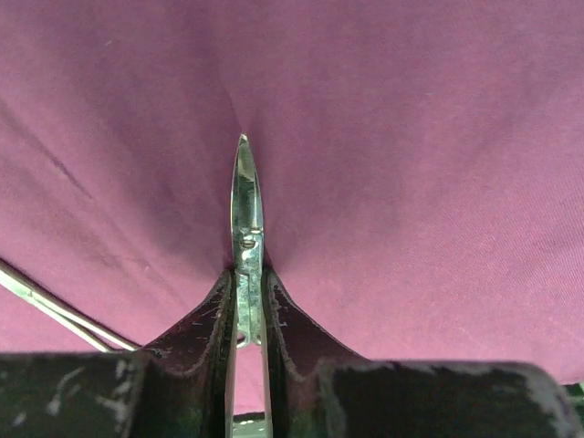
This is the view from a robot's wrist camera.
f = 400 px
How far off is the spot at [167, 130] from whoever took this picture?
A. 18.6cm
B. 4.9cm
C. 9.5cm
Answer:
C
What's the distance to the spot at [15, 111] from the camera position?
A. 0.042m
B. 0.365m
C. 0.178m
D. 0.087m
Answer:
D
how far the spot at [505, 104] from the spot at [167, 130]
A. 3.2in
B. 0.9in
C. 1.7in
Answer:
A
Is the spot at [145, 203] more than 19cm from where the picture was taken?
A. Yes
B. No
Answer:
B
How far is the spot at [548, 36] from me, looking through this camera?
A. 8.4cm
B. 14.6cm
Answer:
A
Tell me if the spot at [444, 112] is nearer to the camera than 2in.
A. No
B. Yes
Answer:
A
